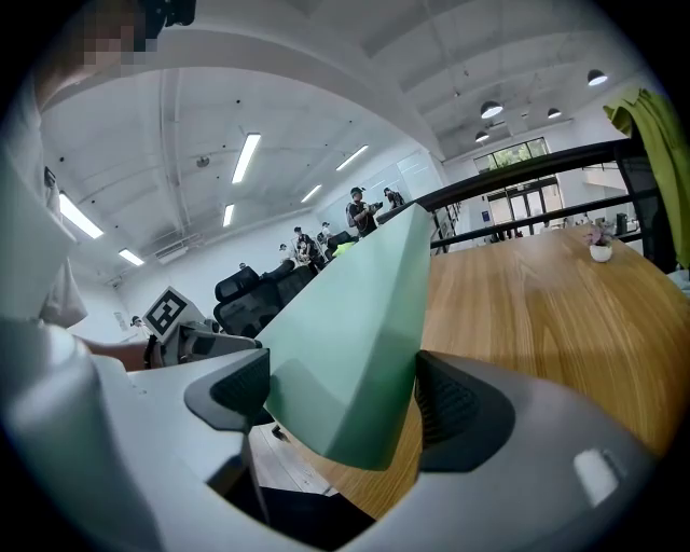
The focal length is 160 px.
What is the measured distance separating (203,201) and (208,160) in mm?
2526

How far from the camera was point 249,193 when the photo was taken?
14.324 feet

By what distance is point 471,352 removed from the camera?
216mm

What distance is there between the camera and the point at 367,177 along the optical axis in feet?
16.787

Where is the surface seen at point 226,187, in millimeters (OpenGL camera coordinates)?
(-3048, 2180, -3423)

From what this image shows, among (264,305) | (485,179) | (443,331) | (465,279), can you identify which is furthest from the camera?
(264,305)

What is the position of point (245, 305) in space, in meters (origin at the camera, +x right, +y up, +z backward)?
(-0.712, -0.249, -1.056)

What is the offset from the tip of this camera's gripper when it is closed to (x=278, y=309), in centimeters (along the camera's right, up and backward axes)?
(-46.0, -22.4, -99.0)

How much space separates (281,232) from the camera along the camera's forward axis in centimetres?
586.1

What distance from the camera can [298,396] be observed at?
3.59 inches

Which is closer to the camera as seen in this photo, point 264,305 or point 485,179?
point 485,179

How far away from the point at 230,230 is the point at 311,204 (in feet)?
10.942

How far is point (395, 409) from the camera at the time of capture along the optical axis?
7.7 cm

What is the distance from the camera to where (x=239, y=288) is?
1.078 metres

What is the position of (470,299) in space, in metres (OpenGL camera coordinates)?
(0.300, -0.067, -0.330)

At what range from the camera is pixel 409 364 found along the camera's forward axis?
9.1cm

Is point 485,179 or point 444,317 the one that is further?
point 485,179

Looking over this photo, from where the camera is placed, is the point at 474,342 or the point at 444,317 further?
the point at 444,317

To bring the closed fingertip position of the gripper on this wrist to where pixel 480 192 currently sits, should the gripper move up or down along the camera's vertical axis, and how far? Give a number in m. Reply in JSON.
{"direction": "up", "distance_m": 0.376}

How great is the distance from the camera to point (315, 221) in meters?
6.640

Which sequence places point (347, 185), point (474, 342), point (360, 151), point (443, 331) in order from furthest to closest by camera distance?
point (347, 185) > point (360, 151) > point (443, 331) > point (474, 342)

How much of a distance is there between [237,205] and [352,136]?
13.620ft

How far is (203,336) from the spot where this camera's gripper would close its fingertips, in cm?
13.4

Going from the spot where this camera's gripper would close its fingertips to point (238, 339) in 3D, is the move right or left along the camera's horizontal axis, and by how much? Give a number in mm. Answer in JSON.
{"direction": "left", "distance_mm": 96}

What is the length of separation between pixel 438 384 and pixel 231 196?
5543mm

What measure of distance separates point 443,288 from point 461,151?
23.437 ft

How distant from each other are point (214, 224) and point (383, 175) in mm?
5563
